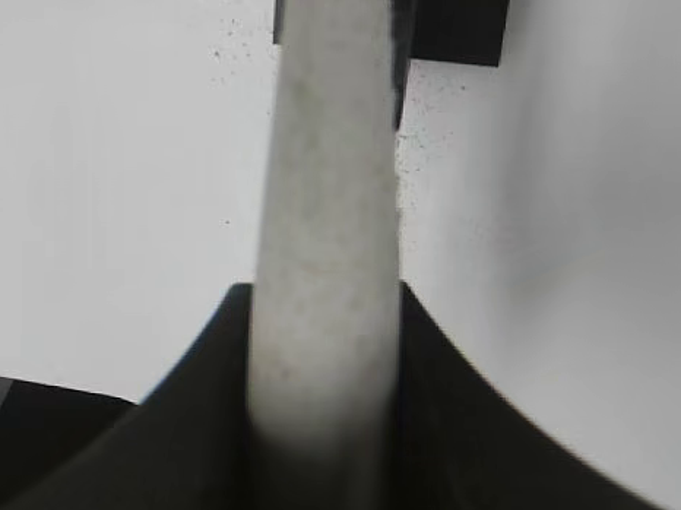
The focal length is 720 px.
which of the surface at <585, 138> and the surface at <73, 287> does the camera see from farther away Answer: the surface at <73, 287>
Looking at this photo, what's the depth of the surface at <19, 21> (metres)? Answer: approximately 0.261m
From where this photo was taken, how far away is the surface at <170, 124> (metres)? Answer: approximately 0.270m
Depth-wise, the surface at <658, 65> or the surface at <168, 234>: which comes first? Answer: the surface at <658, 65>
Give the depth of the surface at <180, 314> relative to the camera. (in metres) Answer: approximately 0.302m
